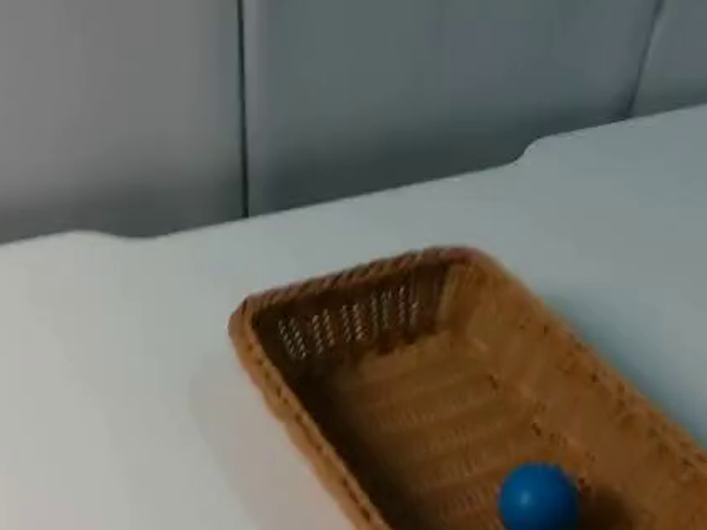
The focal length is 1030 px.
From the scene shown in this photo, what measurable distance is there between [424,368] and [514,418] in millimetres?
71

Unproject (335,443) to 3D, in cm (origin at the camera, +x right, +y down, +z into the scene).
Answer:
(-1.1, 11.0, 62.5)

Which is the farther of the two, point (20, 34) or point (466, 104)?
point (466, 104)

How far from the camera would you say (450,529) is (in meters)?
0.58

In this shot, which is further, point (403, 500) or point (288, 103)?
point (288, 103)

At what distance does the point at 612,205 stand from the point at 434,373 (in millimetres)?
274

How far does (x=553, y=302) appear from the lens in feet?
2.49

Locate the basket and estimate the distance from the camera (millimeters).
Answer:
(335, 468), 536 millimeters

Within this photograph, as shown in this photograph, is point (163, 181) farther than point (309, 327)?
Yes

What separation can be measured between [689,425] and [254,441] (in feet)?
0.91

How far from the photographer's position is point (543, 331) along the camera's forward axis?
0.66 metres

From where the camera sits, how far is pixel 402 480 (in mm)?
604

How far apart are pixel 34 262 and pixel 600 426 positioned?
423 mm

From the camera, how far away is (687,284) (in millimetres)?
784

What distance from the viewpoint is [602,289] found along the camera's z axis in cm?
77.5

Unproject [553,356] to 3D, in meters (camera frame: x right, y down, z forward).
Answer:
(0.125, 0.058, 0.649)

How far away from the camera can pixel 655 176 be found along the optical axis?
90.6 centimetres

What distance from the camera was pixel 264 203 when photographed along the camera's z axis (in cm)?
90.1
